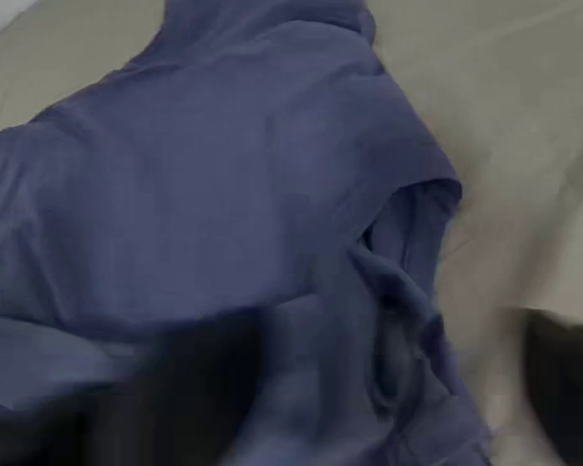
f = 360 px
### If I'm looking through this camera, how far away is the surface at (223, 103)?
Around 0.27 metres

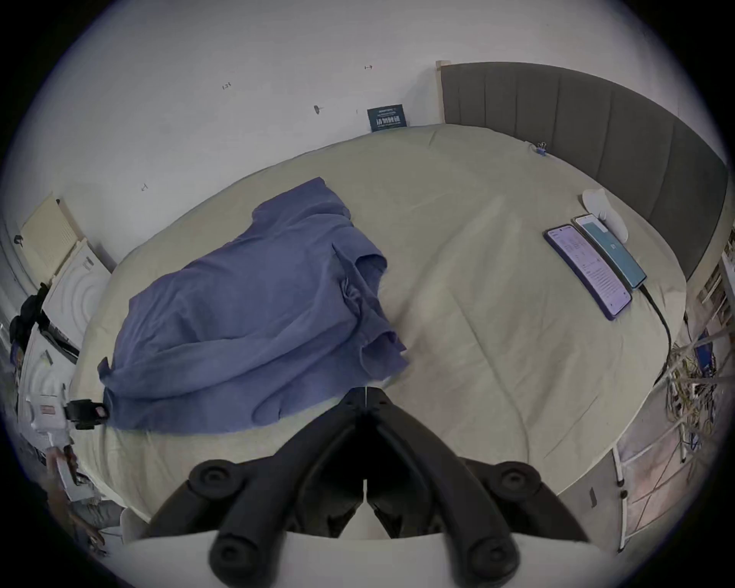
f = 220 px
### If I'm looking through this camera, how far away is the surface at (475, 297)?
Around 0.21 metres

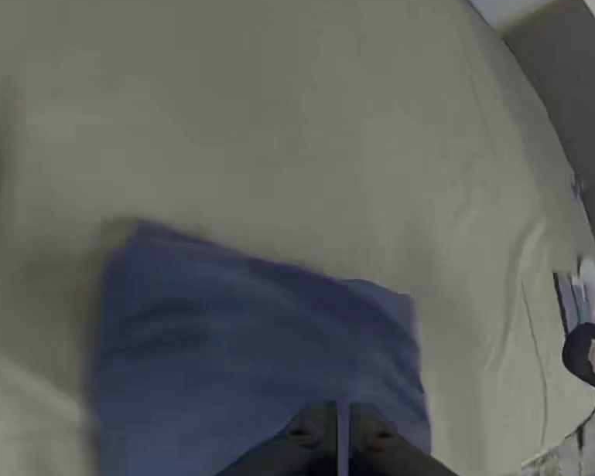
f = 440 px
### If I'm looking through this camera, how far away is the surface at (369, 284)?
Around 0.35 metres

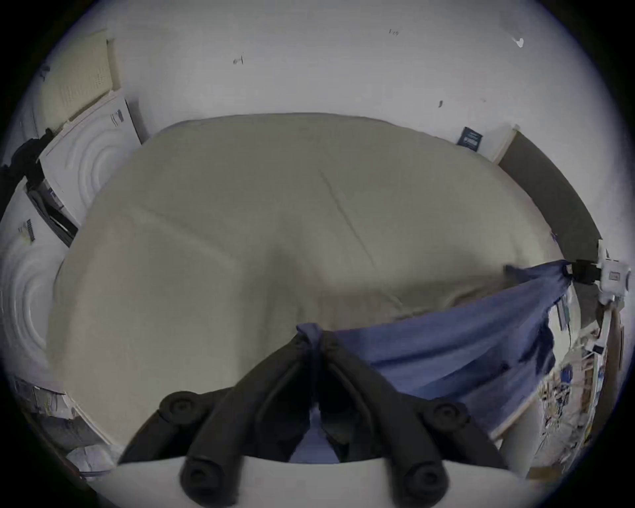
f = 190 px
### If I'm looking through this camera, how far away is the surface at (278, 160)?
Around 0.41 metres

